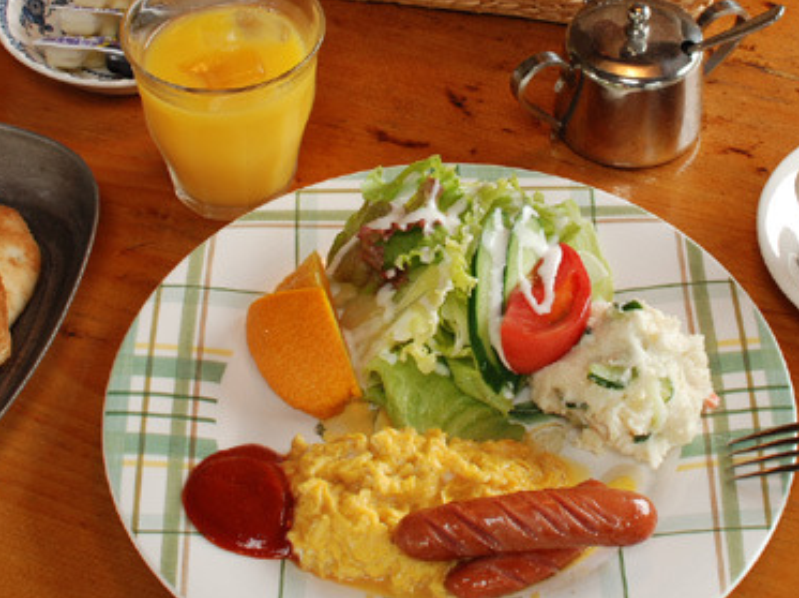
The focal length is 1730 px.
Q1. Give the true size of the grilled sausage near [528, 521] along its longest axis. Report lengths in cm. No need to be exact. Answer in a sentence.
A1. The true length of the grilled sausage near [528, 521], not its pixel size, is 9 cm.

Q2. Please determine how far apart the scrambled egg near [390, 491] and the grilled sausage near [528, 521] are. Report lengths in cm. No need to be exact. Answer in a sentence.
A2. Taking depth into account, the scrambled egg near [390, 491] and the grilled sausage near [528, 521] are 5 cm apart.

